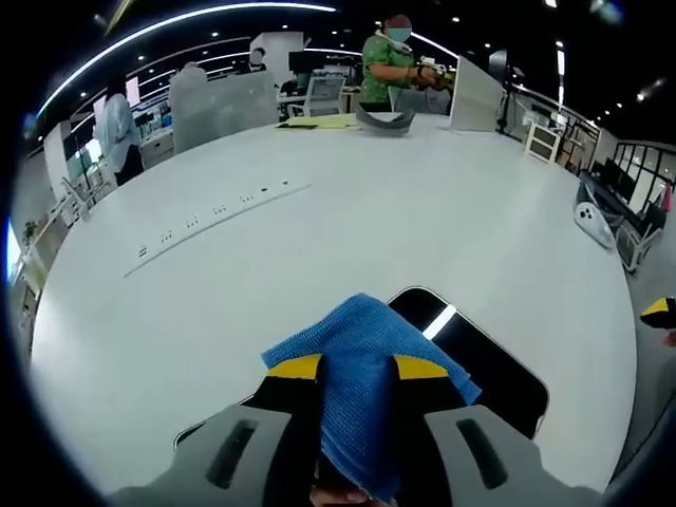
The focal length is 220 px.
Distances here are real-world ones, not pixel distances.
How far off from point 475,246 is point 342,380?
7.99 inches

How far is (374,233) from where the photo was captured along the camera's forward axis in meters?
0.23

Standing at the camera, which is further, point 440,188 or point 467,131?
point 467,131

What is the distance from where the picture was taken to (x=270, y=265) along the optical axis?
0.20 metres

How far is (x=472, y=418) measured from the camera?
51 mm

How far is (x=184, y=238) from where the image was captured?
0.728 feet

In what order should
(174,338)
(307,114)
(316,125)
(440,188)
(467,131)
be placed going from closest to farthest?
(174,338) → (440,188) → (316,125) → (467,131) → (307,114)

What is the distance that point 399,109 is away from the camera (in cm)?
111.9

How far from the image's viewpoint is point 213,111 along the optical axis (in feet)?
1.99

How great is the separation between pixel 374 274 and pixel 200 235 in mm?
211

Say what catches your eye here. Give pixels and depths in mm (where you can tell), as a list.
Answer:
- white worktop [349, 232]: 231 mm
- blue cleaning cloth [364, 364]: 109 mm
- mirror [496, 364]

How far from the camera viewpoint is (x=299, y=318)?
15.8 centimetres

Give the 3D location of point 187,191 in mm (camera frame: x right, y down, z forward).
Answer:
(-303, -125, 316)

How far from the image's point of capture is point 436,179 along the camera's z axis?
1.146 ft

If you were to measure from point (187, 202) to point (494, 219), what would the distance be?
47.9 centimetres

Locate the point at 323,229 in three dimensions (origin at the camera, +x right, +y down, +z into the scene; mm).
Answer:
(-30, -31, 234)

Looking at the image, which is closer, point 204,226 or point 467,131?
point 204,226

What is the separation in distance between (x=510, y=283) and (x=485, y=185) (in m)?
0.26
